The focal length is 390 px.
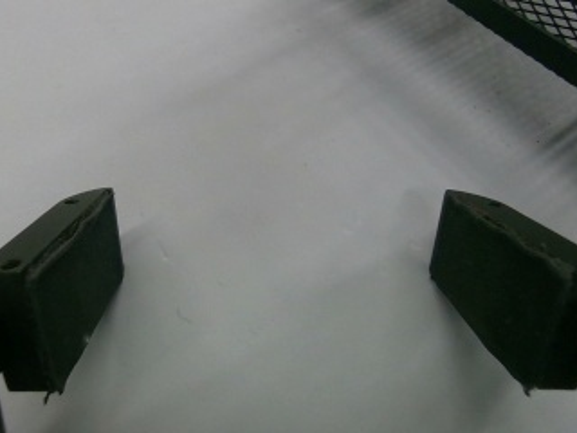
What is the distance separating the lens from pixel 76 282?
7.8 cm

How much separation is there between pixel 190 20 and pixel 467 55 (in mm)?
133

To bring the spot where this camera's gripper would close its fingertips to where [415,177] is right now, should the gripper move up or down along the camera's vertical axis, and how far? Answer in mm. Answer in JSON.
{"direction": "up", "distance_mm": 22}

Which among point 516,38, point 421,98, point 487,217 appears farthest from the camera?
point 421,98

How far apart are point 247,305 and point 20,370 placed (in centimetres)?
7.1

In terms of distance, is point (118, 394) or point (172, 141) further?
point (172, 141)

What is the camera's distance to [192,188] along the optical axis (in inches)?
5.72

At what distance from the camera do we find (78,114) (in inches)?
6.01

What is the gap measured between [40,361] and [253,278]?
0.243 feet

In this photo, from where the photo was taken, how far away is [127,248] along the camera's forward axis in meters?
0.132

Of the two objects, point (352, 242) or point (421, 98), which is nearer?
point (352, 242)

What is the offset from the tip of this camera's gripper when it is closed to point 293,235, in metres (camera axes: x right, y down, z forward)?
(0.002, 0.000, 0.029)

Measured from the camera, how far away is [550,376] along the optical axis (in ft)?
0.261

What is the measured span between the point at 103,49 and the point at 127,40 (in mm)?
12

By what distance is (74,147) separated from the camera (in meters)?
0.146

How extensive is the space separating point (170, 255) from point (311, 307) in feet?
0.169

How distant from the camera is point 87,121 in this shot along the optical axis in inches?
5.98

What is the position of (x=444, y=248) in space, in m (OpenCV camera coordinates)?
(0.042, 0.009, 0.110)

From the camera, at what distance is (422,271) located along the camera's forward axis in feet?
0.468

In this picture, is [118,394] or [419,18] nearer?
[118,394]

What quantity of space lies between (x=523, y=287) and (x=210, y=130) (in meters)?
0.119

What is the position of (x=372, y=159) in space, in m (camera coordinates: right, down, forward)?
(0.033, -0.023, 0.160)

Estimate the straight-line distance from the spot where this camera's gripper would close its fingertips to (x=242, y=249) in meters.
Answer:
0.030

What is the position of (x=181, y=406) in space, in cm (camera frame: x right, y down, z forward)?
(-3.2, 5.7, 11.4)

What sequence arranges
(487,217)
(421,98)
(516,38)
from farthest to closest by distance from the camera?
(421,98) > (516,38) > (487,217)

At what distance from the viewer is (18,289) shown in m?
0.063

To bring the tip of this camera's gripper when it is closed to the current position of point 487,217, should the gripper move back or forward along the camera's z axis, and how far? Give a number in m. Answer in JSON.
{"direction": "back", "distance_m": 0.019}
